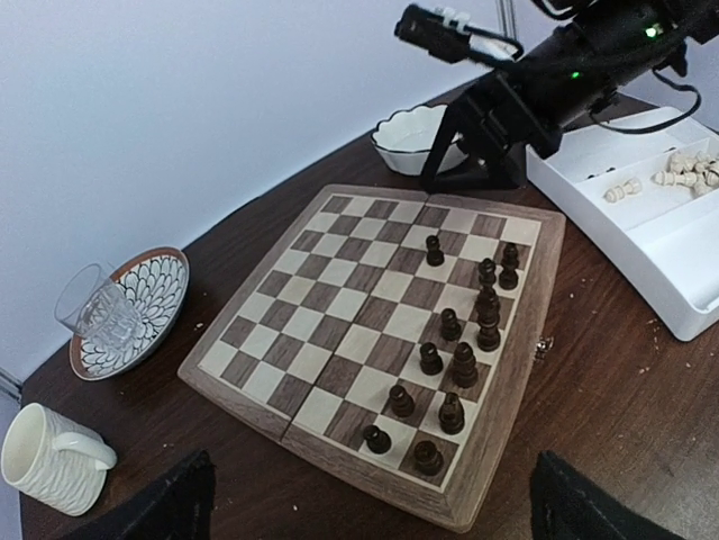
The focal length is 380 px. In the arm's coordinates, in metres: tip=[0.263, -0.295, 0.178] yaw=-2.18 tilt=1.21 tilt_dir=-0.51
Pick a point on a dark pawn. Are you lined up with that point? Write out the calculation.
Dark pawn: at (378, 439)
Spot straight below the gripper: (435, 535)
Error right in the picture ~ -0.028 m
Error up in the picture ~ 0.057 m
Picture right, in the arm's axes = (cos(yaw), sin(yaw)) = (cos(-2.18), sin(-2.18)) = (-0.572, -0.820)
Picture up, in the arm's axes = (-sin(yaw), cos(yaw)) = (0.820, -0.572)
Move = error right * picture right + error up * picture up = -0.028 * (-0.572, -0.820) + 0.057 * (0.820, -0.572) = (0.063, -0.010) m
Target = tip + move = (0.263, -0.295) + (0.063, -0.010) = (0.326, -0.305) m
Distance to move = sqrt(0.063**2 + (-0.010)**2) = 0.064 m
Lined up (within 0.02 m)? 0.064 >= 0.02, so no
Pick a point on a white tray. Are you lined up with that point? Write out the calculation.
White tray: at (660, 233)
Spot straight below the gripper: (435, 535)
Error right in the picture ~ 0.251 m
Error up in the picture ~ 0.213 m
Picture right, in the arm's axes = (cos(yaw), sin(yaw)) = (cos(-2.18), sin(-2.18)) = (-0.572, -0.820)
Picture up, in the arm's axes = (-sin(yaw), cos(yaw)) = (0.820, -0.572)
Move = error right * picture right + error up * picture up = 0.251 * (-0.572, -0.820) + 0.213 * (0.820, -0.572) = (0.031, -0.328) m
Target = tip + move = (0.263, -0.295) + (0.031, -0.328) = (0.294, -0.623) m
Distance to move = sqrt(0.031**2 + (-0.328)**2) = 0.329 m
Lined up (within 0.02 m)? 0.329 >= 0.02, so no
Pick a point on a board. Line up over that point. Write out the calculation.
Board: at (306, 351)
Spot straight below the gripper: (435, 535)
Error right in the picture ~ -0.092 m
Error up in the picture ~ 0.143 m
Picture right, in the arm's axes = (cos(yaw), sin(yaw)) = (cos(-2.18), sin(-2.18)) = (-0.572, -0.820)
Picture up, in the arm's axes = (-sin(yaw), cos(yaw)) = (0.820, -0.572)
Move = error right * picture right + error up * picture up = -0.092 * (-0.572, -0.820) + 0.143 * (0.820, -0.572) = (0.170, -0.006) m
Target = tip + move = (0.263, -0.295) + (0.170, -0.006) = (0.433, -0.301) m
Distance to move = sqrt(0.170**2 + (-0.006)**2) = 0.170 m
Lined up before moving (within 0.02 m)? 0.170 >= 0.02, so no
